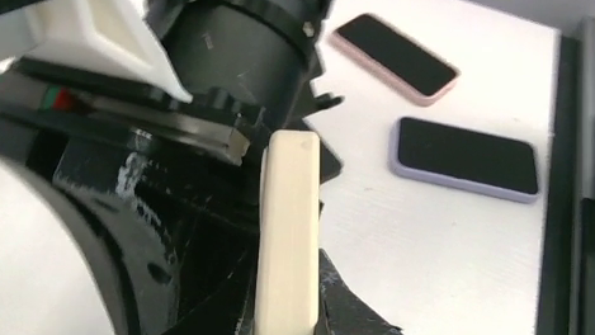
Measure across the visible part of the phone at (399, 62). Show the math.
Physical span ≈ 15.0 cm
Edge pixels: (342, 25), (445, 92)
Span in the image = √((445 - 342)² + (92 - 25)²) = 123 px
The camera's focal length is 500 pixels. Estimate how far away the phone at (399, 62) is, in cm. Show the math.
Distance = focal length · physical span / span in the image = 500 · 15.0 / 123 = 61.0 cm
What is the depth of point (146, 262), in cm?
15.1
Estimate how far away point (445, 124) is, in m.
0.52
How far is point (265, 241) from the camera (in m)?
0.10
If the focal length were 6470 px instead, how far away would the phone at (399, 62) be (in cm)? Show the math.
Distance = focal length · physical span / span in the image = 6470 · 15.0 / 123 = 789.0 cm
